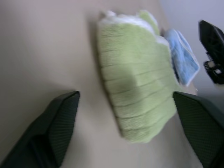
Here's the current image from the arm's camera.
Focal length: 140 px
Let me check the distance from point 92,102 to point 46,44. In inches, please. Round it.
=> I'd say 2 in.
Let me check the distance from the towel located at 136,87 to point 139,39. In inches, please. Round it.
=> I'd say 2 in.
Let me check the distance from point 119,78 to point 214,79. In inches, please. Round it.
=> I'd say 7 in.
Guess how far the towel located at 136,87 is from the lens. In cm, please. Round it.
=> Its depth is about 12 cm.
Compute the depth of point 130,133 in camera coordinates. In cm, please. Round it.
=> Looks like 12 cm.
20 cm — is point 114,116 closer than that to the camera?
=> Yes
